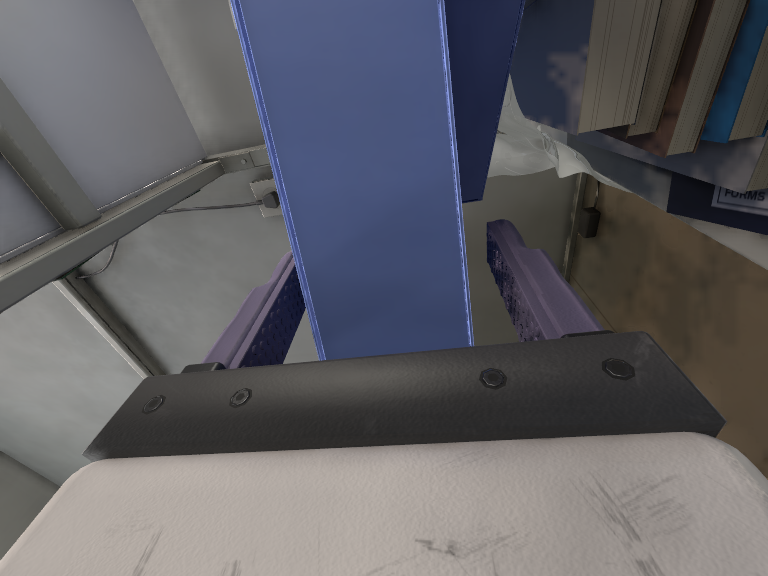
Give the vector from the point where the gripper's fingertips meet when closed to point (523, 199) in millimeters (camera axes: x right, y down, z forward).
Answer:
(316, -188, 580)

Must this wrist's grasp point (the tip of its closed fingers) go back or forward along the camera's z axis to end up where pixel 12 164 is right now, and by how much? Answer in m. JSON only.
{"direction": "forward", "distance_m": 0.128}

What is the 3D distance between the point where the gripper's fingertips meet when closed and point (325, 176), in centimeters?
6.3

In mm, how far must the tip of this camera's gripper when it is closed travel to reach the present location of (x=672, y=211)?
153

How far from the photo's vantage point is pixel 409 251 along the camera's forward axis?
0.329 feet

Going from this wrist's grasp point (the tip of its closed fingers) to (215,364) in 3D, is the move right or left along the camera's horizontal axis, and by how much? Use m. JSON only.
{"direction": "left", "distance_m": 0.053}

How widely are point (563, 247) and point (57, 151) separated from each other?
2.995ft

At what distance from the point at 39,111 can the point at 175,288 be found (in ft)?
2.333

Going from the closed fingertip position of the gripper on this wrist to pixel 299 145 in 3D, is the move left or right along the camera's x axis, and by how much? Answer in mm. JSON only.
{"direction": "left", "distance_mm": 30}

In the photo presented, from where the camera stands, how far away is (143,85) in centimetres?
43.4

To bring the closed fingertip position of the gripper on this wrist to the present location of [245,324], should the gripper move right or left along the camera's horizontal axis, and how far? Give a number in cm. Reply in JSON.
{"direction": "left", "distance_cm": 5.2}

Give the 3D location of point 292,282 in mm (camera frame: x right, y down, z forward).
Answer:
(-39, -2, 136)

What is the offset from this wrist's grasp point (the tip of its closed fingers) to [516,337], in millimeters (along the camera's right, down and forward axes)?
(403, 168, 828)

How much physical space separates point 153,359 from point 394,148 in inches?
53.52

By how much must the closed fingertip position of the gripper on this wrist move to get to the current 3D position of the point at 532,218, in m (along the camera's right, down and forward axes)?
(0.348, -0.150, 0.605)

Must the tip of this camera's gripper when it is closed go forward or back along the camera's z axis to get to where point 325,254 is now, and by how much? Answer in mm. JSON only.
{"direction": "back", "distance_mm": 48}

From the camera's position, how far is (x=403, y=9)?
0.081 meters

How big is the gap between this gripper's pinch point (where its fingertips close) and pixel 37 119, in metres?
0.400

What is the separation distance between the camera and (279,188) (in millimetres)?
98

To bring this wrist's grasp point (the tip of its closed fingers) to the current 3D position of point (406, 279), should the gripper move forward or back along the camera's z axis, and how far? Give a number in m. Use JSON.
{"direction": "back", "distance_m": 0.049}
